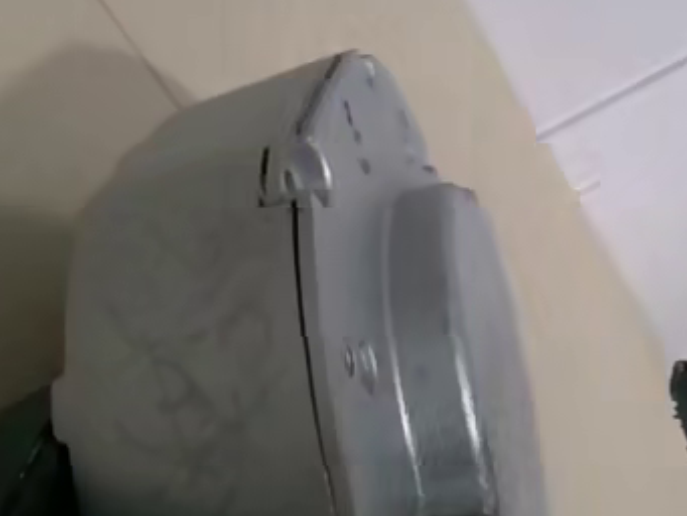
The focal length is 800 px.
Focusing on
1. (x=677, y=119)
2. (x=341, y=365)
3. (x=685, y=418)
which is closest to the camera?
(x=341, y=365)

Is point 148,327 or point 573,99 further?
point 573,99

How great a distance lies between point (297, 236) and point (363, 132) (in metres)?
0.024

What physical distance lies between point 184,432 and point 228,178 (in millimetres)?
24

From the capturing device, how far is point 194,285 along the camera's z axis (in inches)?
2.83

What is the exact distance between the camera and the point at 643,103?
0.538 metres

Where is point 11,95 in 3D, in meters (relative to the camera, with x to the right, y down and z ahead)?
(-0.047, -0.023, 0.114)

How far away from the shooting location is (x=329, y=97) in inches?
3.38

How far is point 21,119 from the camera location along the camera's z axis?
0.373ft

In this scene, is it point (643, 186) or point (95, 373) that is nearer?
point (95, 373)

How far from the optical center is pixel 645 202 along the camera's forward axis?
575mm

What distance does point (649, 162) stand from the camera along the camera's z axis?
558mm

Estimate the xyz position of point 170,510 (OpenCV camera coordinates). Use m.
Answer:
(-0.016, 0.023, 0.070)

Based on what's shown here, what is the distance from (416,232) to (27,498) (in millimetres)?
45

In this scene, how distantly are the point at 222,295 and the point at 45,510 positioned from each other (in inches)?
0.96

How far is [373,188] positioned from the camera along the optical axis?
0.283 ft

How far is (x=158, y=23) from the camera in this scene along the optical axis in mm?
155

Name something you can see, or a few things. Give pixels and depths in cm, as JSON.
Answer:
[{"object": "lid", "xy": [454, 367], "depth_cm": 7.6}, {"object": "assembled motor housing", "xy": [305, 428], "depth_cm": 6.6}]
